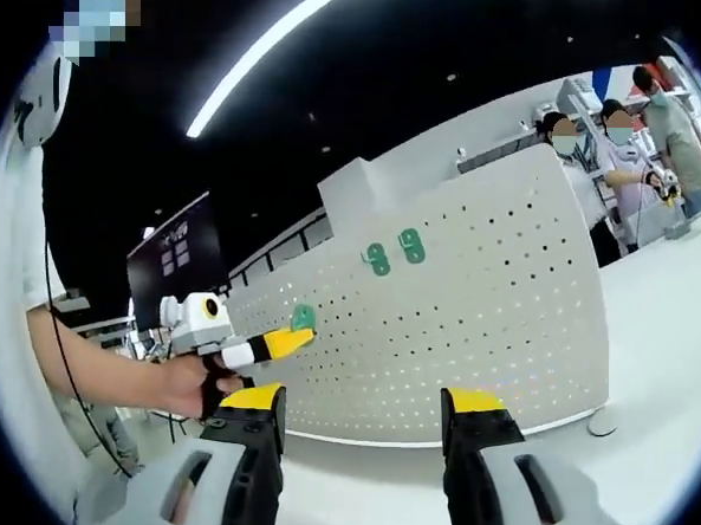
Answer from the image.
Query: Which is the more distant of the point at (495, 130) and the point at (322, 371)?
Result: point at (495, 130)
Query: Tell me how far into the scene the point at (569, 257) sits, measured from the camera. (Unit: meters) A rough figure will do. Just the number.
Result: 0.21
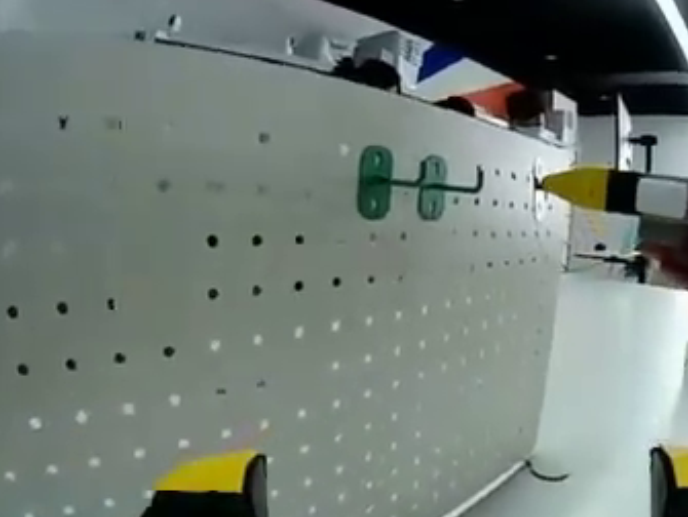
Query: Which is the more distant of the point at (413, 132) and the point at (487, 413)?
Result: point at (487, 413)
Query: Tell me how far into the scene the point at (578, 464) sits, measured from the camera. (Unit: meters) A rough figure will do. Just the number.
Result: 0.43
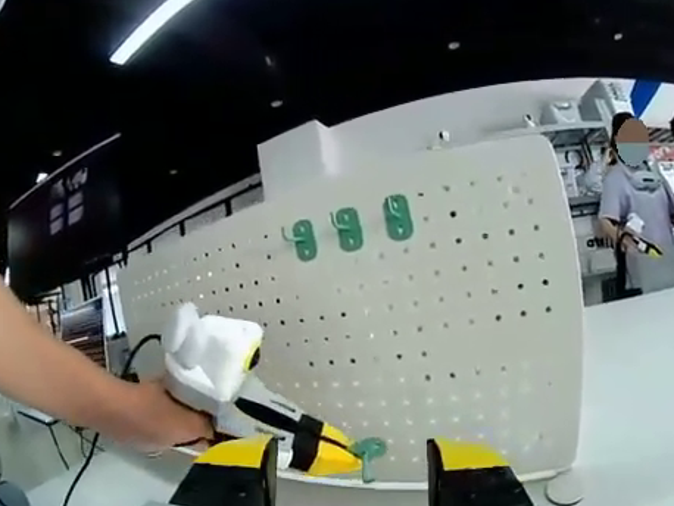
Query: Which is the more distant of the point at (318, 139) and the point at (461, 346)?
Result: point at (318, 139)
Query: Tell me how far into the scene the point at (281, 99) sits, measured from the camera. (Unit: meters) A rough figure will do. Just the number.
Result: 2.66
